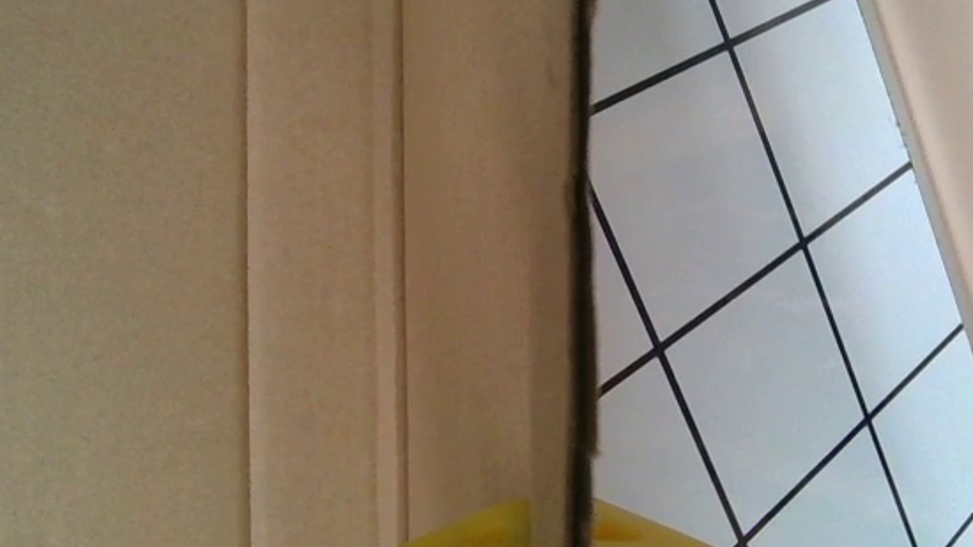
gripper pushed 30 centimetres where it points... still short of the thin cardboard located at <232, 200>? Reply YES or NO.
NO

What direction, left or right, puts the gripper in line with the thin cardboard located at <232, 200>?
left

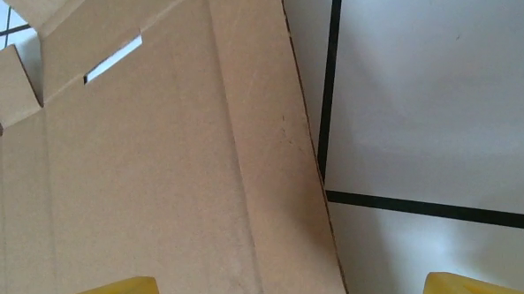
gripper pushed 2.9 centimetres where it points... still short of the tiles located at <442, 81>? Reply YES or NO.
YES

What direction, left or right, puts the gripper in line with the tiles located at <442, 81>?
right

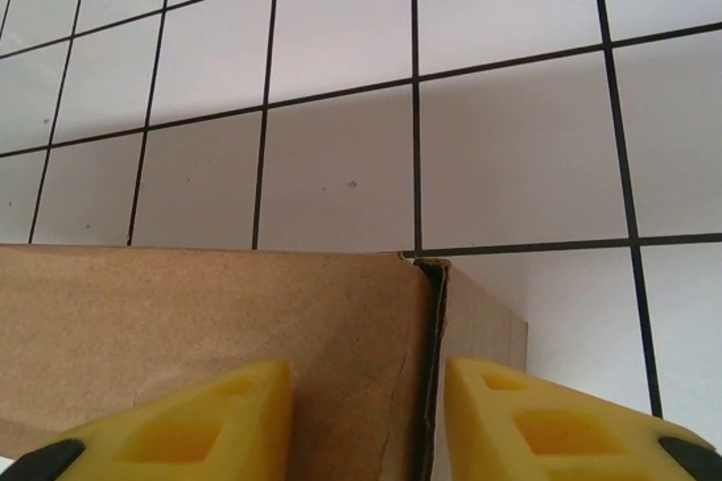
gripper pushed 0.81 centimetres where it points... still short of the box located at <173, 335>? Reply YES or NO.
YES

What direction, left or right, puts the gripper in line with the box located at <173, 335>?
left

